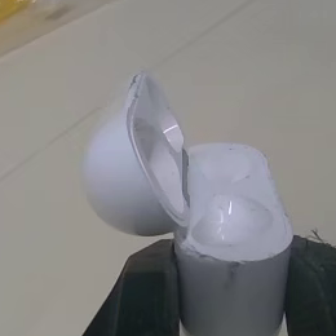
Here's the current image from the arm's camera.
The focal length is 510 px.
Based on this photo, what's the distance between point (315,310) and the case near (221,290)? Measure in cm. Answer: 1.6
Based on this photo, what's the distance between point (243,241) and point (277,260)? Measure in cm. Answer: 0.6
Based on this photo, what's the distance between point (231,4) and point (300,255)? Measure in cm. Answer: 46.5
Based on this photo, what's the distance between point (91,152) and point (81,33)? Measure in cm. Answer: 44.2
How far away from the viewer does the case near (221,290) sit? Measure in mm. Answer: 80
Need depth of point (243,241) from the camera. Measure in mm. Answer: 80
